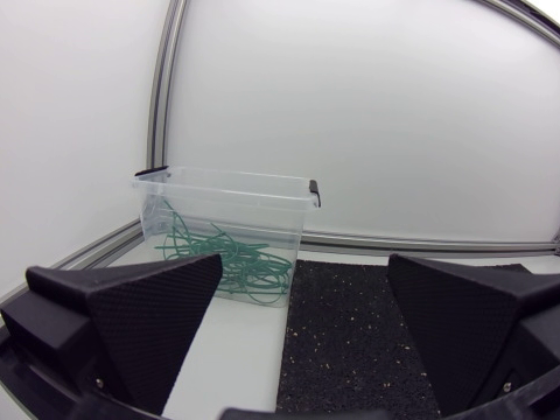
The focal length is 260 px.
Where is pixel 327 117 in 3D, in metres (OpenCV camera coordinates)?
(0.107, -0.212, 0.573)

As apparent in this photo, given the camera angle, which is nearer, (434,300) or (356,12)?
(434,300)

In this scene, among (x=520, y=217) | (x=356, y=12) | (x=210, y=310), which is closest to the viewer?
(x=210, y=310)

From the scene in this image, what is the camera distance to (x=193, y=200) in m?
0.34

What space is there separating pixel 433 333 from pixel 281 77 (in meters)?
0.60

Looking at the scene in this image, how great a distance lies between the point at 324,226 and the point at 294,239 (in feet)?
1.02

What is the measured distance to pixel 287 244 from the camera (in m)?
0.35

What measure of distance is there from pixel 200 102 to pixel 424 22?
61.0 centimetres

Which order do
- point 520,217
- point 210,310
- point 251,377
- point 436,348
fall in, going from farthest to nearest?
point 520,217, point 210,310, point 251,377, point 436,348

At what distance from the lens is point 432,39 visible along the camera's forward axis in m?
0.48

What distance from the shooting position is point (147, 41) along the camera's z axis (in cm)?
46.3

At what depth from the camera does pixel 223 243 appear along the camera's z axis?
1.186 ft

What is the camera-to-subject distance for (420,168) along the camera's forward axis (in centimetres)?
57.9

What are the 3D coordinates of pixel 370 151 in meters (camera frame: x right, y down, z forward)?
(0.211, -0.137, 0.583)

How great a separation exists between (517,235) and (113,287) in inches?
37.65

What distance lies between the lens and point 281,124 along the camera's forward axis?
0.59m

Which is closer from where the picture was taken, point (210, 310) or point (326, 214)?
point (210, 310)

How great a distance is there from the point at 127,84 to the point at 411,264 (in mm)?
592

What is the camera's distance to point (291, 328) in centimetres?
32.1

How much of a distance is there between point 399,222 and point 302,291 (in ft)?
1.15

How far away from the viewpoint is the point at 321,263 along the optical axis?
51.6 cm

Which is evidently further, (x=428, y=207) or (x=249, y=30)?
(x=428, y=207)

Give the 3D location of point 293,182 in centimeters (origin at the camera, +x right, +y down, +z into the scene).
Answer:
(2.5, -5.2, 49.7)
